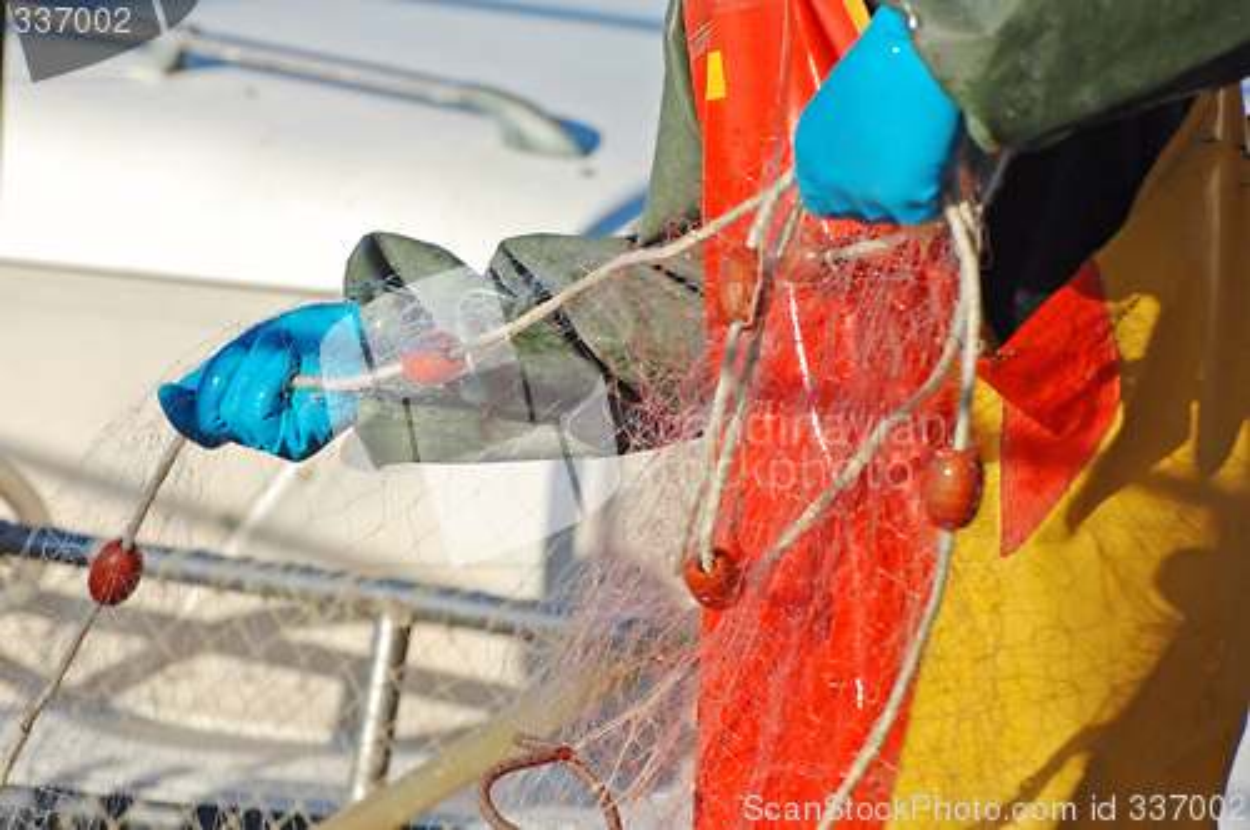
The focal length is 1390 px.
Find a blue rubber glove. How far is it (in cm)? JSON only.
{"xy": [263, 388], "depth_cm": 85.9}
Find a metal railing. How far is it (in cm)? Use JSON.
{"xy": [368, 78], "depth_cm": 137.8}
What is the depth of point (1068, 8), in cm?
56.9
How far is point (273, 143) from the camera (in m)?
1.303
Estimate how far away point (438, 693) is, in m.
1.282
